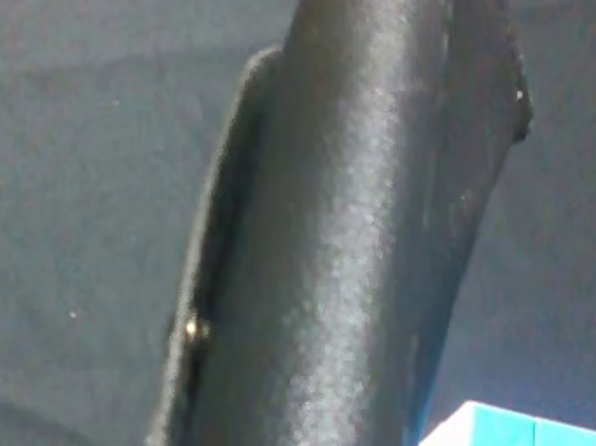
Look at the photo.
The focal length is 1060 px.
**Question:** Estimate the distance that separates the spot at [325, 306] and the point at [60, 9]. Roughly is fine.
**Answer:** 0.29 m

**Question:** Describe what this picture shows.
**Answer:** A blurry close-up shows a shiny black, leather-like object with a raised flap or strip along its left side, against a dark cloth-like background, with something bright blue partly in view at the lower right.

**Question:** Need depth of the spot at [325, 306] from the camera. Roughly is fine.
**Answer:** 0.09 m

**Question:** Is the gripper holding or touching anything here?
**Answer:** No gripper fingers can be clearly made out, so I can't tell whether it is holding or touching anything.

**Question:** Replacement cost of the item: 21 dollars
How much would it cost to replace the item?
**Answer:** Replacing the item would cost 21 dollars.

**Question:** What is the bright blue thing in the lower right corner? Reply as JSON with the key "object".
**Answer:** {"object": "box-shaped object"}

